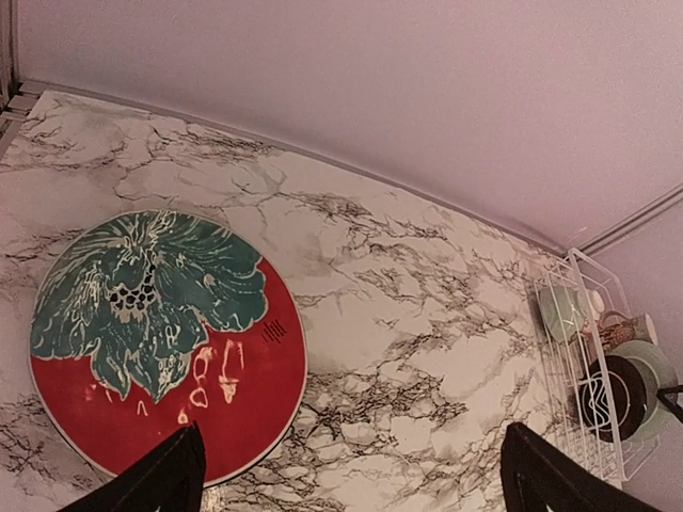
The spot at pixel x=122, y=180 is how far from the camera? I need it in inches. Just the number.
11.6

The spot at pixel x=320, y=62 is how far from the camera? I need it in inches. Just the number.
14.0

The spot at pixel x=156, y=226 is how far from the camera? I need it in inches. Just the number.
10.5

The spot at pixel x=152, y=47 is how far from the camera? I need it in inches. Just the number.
11.8

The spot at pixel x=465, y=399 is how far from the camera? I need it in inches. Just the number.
16.1

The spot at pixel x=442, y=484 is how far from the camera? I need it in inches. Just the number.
13.2

